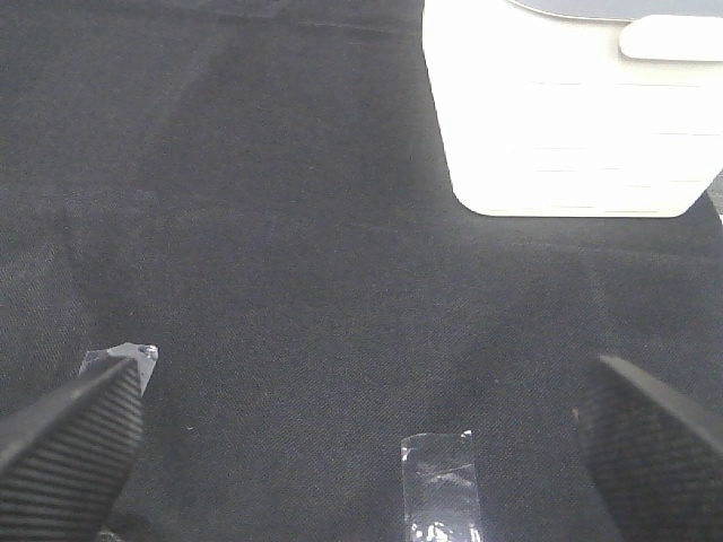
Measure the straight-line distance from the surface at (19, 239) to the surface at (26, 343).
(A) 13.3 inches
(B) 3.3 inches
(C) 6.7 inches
B
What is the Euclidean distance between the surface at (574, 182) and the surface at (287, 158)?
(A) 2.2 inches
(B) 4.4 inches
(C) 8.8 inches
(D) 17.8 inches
C
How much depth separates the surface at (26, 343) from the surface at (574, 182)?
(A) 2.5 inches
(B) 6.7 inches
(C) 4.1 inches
A
